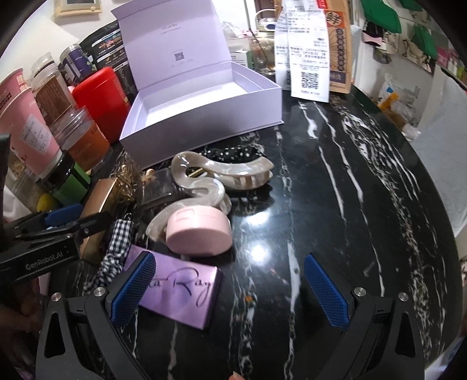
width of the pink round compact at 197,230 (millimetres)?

45 mm

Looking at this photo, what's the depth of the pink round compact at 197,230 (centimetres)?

11.2 cm

